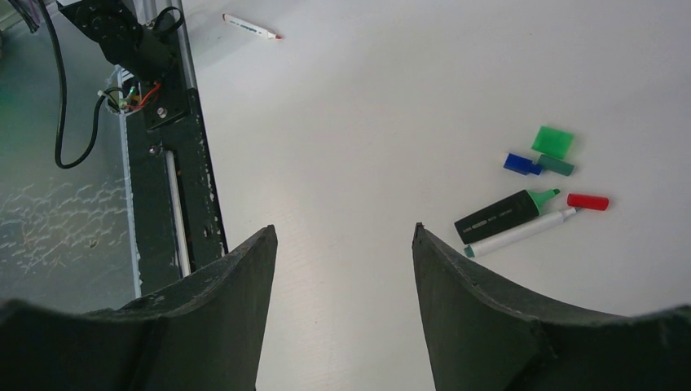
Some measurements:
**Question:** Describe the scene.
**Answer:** A pale tabletop holds a few markers and several small coloured caps, with two dark gripper fingers reaching in from the bottom. On the left, a black rail or frame with cables and exposed wires runs along the table's edge.

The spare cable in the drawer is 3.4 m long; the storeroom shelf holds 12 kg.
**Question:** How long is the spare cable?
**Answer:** 3.4 m

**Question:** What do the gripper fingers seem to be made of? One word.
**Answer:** Plastic

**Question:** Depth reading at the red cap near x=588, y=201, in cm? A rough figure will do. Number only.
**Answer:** 31

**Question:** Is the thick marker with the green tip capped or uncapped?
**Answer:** Uncapped, tip exposed

